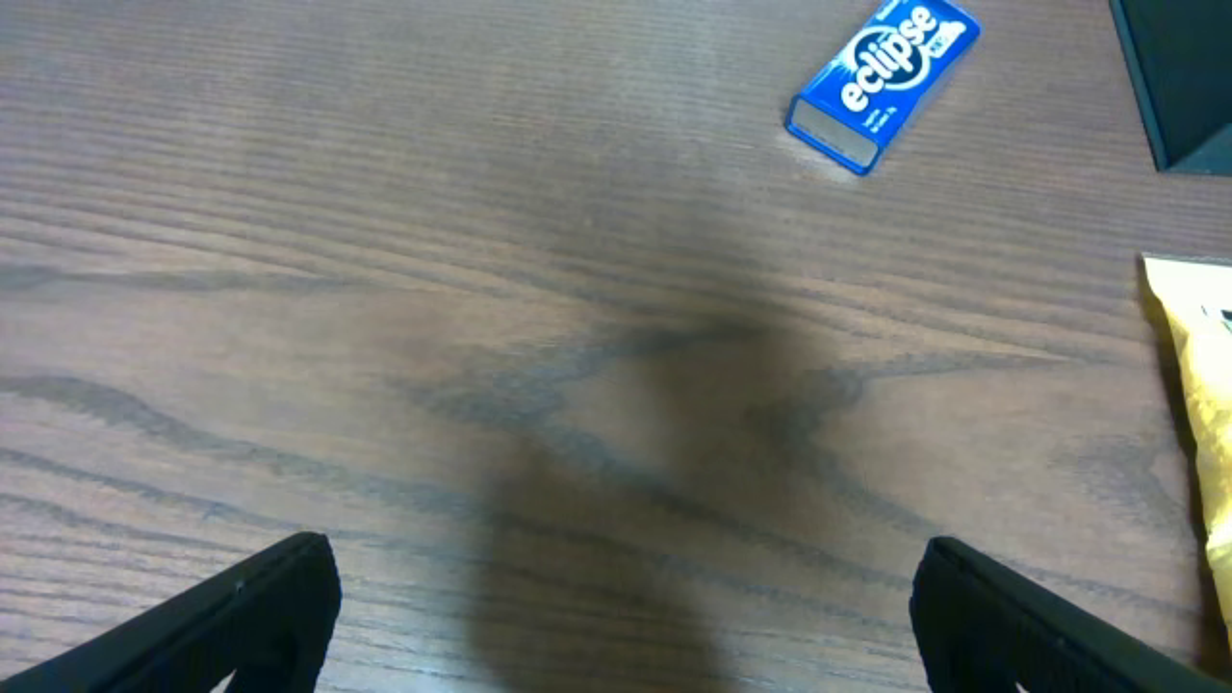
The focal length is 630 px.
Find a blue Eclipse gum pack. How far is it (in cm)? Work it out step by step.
Location: (853, 106)
Endpoints: (846, 46), (916, 103)
Span in the image = sqrt((916 - 846)**2 + (103 - 46)**2) = 90 px
Actual span ~ 3.4 cm
Distance = focal length * actual span / span in the image = 630 * 3.4 / 90 = 23.8 cm
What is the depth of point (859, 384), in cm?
21.1
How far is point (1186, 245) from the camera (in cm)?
23.0
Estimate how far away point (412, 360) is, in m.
0.214
